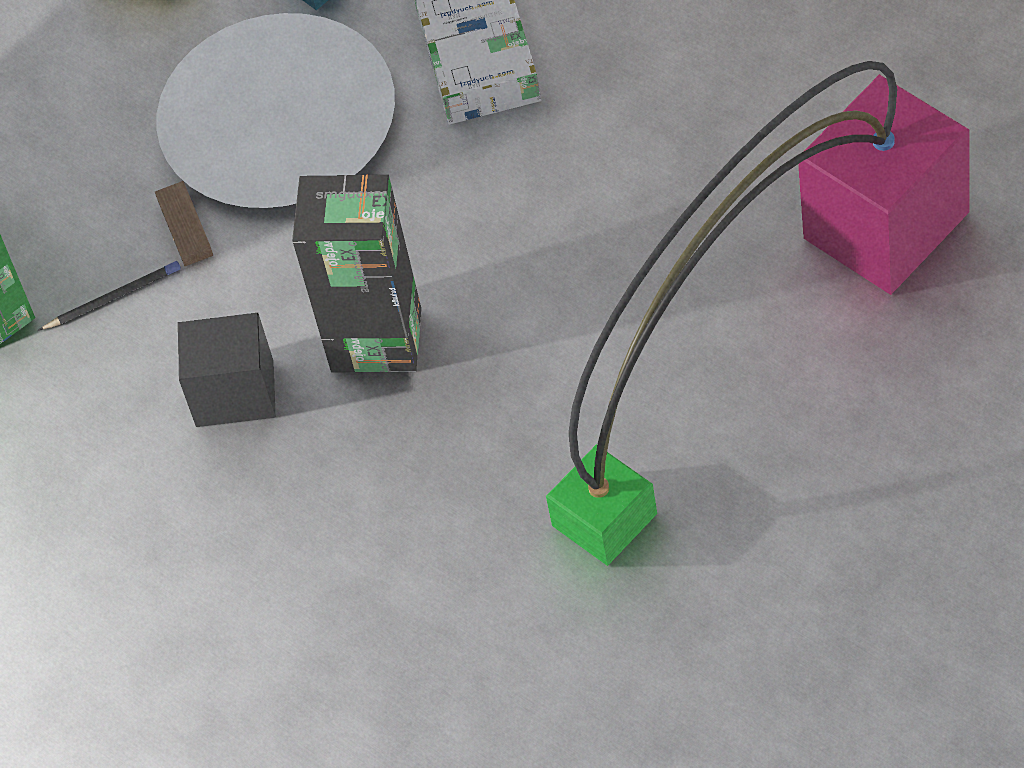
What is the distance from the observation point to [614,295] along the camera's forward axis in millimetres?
2907

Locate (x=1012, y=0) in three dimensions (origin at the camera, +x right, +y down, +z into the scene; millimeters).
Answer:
(444, -340, 3027)

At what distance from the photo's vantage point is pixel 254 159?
9.915 feet

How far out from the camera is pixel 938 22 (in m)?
3.02

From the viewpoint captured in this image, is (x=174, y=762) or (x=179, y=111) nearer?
(x=174, y=762)

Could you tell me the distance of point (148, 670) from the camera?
2765mm

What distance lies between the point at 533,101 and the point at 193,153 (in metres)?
0.30

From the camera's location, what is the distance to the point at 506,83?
2.99 metres

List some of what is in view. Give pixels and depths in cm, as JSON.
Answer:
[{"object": "pencil", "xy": [113, 295], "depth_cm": 295.7}]

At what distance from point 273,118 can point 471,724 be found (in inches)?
25.02

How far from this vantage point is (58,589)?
2.81 m

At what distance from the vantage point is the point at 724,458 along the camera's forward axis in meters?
2.81

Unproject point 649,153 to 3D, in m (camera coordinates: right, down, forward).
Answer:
(0.120, -0.201, 2.982)

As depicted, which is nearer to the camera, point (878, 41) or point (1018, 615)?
point (1018, 615)

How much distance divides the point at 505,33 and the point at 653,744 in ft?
2.27

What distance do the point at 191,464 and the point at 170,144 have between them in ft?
1.07

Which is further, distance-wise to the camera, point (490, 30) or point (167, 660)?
point (490, 30)

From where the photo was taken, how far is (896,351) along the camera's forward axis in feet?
9.34
